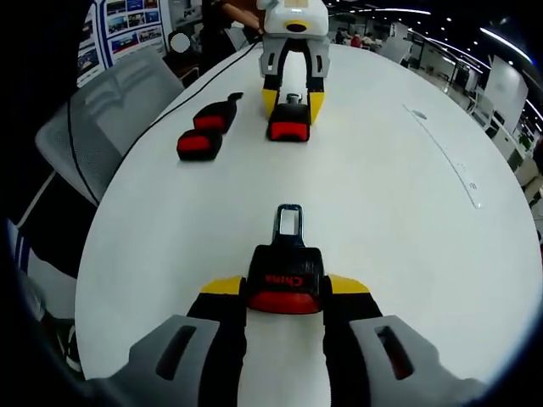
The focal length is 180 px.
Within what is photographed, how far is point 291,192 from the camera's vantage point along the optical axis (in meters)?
0.178

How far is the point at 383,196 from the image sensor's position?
6.76 inches

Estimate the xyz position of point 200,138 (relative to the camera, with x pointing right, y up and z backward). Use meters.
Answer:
(-0.088, 0.070, -0.187)

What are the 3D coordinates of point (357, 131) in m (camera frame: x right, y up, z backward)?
(0.123, 0.104, -0.241)

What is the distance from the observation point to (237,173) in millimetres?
196

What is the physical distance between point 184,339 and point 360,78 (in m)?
0.641

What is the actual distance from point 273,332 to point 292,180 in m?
0.145

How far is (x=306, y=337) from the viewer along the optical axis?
0.103m

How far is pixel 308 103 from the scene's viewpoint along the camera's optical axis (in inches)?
8.89

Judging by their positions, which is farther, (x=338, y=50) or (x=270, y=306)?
(x=338, y=50)

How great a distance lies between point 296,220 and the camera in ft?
0.522

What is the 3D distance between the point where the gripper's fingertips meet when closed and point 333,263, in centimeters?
4.5

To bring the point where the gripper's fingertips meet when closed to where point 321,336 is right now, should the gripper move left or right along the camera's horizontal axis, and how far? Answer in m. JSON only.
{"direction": "right", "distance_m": 0.029}

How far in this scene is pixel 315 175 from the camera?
190 millimetres

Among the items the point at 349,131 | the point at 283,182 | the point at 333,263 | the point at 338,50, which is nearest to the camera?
the point at 333,263

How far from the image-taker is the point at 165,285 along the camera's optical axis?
4.91 inches

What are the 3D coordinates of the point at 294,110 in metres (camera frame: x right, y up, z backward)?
(0.024, 0.117, -0.217)

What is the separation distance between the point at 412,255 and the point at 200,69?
6.935ft

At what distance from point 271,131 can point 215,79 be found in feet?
1.307

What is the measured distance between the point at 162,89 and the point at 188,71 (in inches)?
65.46

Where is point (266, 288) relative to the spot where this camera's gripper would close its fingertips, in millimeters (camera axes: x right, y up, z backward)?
(-10, 7, 26)

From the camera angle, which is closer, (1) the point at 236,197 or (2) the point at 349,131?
(1) the point at 236,197

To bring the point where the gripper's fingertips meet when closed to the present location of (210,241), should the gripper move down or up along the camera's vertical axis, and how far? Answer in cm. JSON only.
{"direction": "up", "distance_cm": 2.4}

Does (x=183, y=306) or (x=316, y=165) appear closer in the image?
(x=183, y=306)

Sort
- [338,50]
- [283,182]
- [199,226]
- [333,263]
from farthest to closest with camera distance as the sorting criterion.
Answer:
1. [338,50]
2. [283,182]
3. [199,226]
4. [333,263]

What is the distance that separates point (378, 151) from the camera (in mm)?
214

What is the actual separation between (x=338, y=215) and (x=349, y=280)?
78 mm
